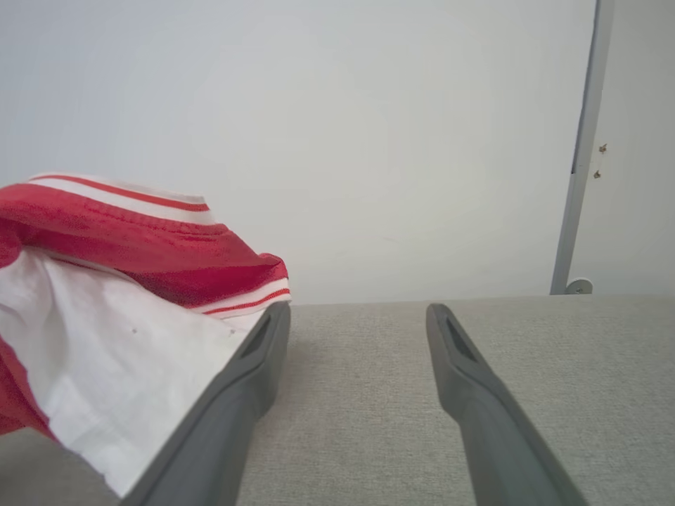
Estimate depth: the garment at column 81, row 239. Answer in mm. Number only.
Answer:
171
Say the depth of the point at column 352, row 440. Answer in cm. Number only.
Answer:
23.3
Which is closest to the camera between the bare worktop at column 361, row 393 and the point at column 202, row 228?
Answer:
point at column 202, row 228
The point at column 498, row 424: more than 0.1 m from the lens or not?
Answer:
No
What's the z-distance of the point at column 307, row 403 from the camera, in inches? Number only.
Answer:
10.5
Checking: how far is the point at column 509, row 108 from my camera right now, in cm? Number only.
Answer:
44.2
